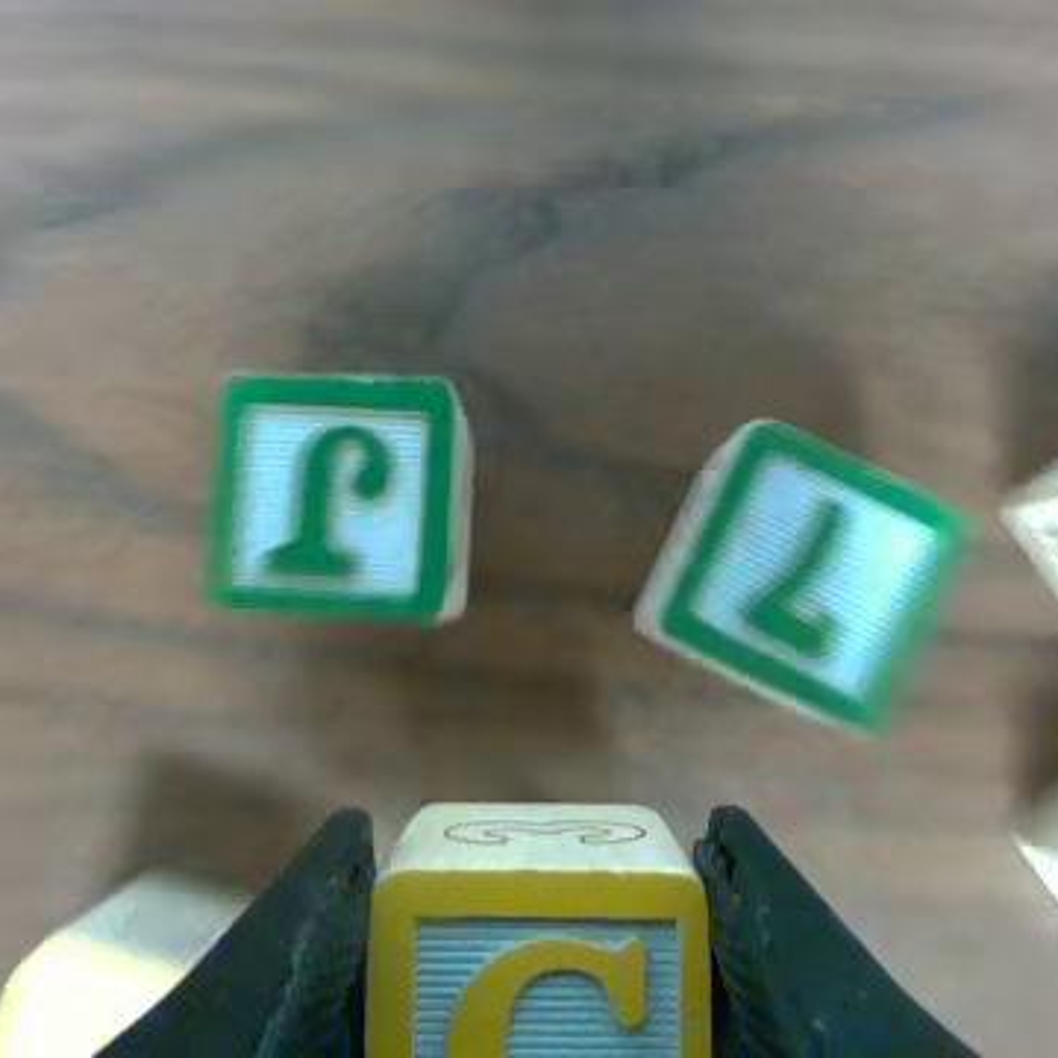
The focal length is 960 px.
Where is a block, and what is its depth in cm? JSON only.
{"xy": [536, 900], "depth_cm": 7.2}
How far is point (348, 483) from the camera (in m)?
0.118
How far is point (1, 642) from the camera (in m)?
0.148
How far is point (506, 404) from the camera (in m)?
0.150
